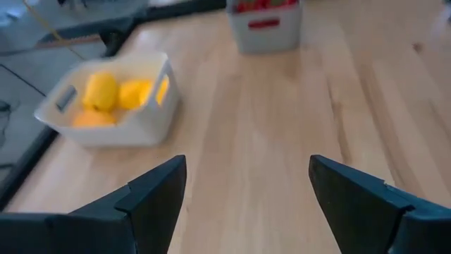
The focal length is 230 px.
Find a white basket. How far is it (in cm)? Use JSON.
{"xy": [141, 128], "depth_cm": 32.5}
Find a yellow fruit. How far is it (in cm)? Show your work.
Location: (101, 92)
Opposite edges: (98, 110), (103, 73)
Size in pixels = √((103 - 98)² + (110 - 73)²) = 37 px
Actual size ≈ 6.3 cm
Distance from the camera = focal length · actual size / size in pixels = 230 · 6.3 / 37 = 39.2 cm
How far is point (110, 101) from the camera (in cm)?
38.3
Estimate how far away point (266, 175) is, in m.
0.287
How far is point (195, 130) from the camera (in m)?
0.362
